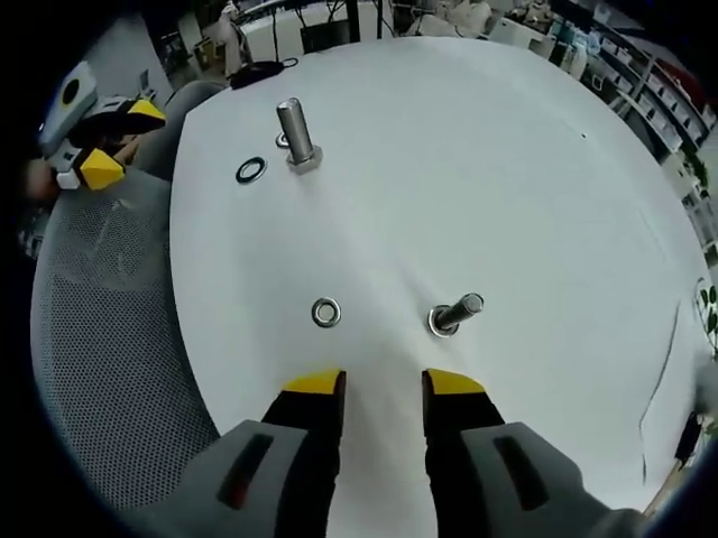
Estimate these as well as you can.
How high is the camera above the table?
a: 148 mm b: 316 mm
a: 148 mm
